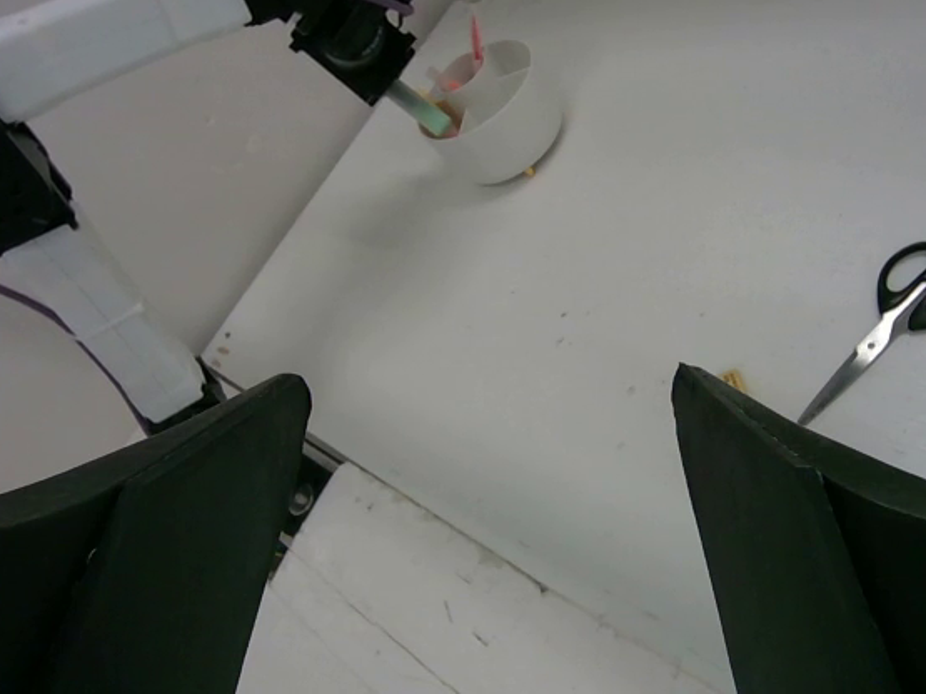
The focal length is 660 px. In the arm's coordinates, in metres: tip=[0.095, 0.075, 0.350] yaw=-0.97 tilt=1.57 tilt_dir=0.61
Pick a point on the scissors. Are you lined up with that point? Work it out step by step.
Scissors: at (906, 309)
Where the gripper would land if lowered straight down: (803, 654)
Offset right in the image ~ 0.122 m
Offset up in the image ~ 0.193 m
Image right, in the arm's axes = (cos(yaw), sin(yaw)) = (cos(-0.97), sin(-0.97)) = (0.565, -0.825)
Image up, in the arm's axes = (-sin(yaw), cos(yaw)) = (0.825, 0.565)
Move = offset right * image right + offset up * image up = 0.122 * (0.565, -0.825) + 0.193 * (0.825, 0.565) = (0.228, 0.008) m
Goal = tip + move = (0.095, 0.075) + (0.228, 0.008) = (0.323, 0.083) m
Distance to move = sqrt(0.228**2 + 0.008**2) = 0.228 m
Lined up (within 0.02 m)? 0.228 >= 0.02, so no
